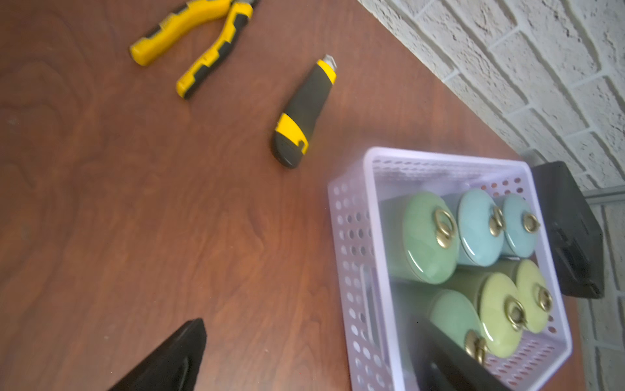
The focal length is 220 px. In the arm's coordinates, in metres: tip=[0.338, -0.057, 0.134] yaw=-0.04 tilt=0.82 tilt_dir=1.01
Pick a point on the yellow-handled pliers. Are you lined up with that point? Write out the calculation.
Yellow-handled pliers: pixel (155, 44)
Spot straight below the gripper: (246, 285)
Gap right in the image ≈ -0.091 m
Gap up in the image ≈ 0.189 m
Image right, in the arm's axes = (cos(yaw), sin(yaw)) = (cos(-0.04), sin(-0.04)) = (0.999, -0.040)
Image up, in the arm's axes = (-sin(yaw), cos(yaw)) = (0.040, 0.999)
Move = gap right · image right + gap up · image up = -0.091 · (0.999, -0.040) + 0.189 · (0.040, 0.999) = (-0.083, 0.192) m
Target = tip + move = (0.338, -0.057) + (-0.083, 0.192) = (0.255, 0.135) m
Distance to move = √((-0.083)² + 0.192²) = 0.209 m
Lined up (within 0.02 m)? 0.209 ≥ 0.02, so no
